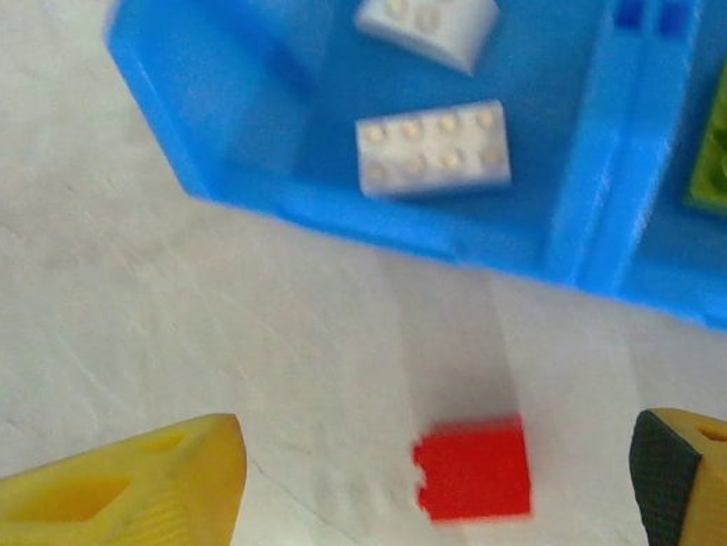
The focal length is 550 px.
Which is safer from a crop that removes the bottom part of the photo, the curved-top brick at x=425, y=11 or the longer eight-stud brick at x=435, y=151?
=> the curved-top brick
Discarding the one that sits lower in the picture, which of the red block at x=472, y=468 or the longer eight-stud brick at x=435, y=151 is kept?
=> the longer eight-stud brick
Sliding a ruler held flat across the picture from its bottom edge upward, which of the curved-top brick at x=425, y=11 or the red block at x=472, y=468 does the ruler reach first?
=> the red block
